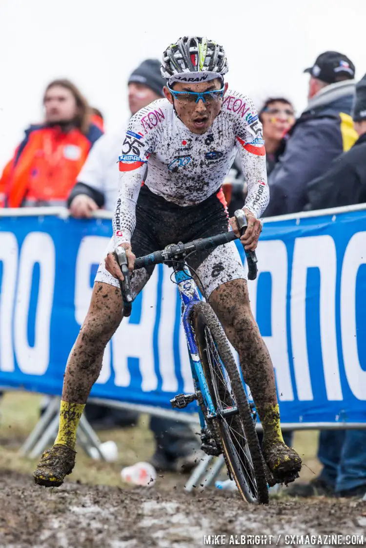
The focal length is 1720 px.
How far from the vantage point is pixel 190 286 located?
12.0 m

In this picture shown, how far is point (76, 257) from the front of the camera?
57.9 ft

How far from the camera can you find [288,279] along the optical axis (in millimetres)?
14906

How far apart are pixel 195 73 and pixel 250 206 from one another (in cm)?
95

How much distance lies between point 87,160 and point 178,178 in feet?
19.9

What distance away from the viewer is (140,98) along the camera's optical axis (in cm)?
1784

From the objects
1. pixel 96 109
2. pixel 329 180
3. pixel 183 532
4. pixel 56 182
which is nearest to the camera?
pixel 183 532

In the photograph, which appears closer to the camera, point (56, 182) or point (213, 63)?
point (213, 63)

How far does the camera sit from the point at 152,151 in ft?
39.2

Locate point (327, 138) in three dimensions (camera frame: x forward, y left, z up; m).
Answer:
(16.09, -1.35, 1.28)

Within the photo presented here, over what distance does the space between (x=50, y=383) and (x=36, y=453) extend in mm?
779

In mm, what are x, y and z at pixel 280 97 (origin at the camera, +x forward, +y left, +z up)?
(17797, -1015, 1838)

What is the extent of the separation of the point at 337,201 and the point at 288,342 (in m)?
1.31

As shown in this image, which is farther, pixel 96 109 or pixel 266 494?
pixel 96 109

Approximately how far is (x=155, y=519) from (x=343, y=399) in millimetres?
3001

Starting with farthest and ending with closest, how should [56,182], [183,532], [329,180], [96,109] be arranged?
[96,109] → [56,182] → [329,180] → [183,532]

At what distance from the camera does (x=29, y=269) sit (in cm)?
1816

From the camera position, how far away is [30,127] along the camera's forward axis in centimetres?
2052

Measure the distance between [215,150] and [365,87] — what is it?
3.11 m

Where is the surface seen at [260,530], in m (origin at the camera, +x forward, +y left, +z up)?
(10.37, -0.47, -1.55)

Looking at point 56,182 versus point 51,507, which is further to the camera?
point 56,182

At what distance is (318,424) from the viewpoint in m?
14.4

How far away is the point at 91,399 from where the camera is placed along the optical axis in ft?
57.5
